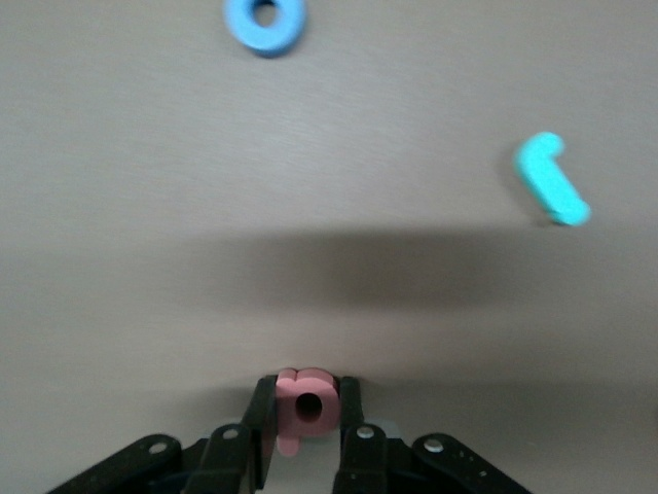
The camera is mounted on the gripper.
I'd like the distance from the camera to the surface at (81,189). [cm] Measured from the camera, the surface at (81,189) is 15.5 centimeters away.
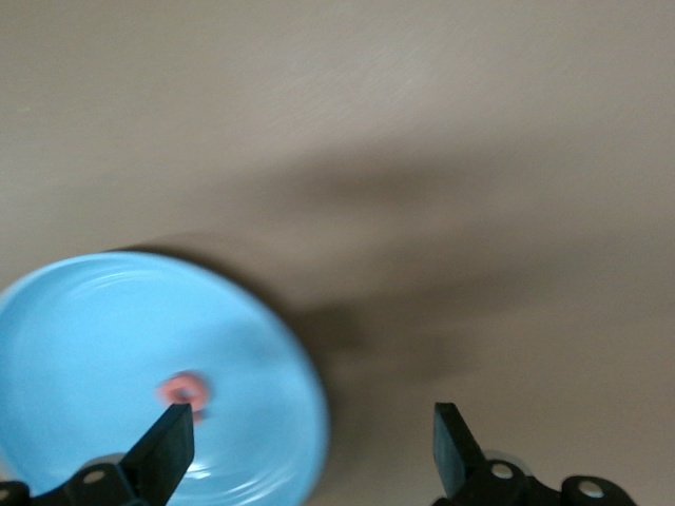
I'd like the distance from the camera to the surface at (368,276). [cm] Measured from the camera, the surface at (368,276) is 22.7 centimeters away.
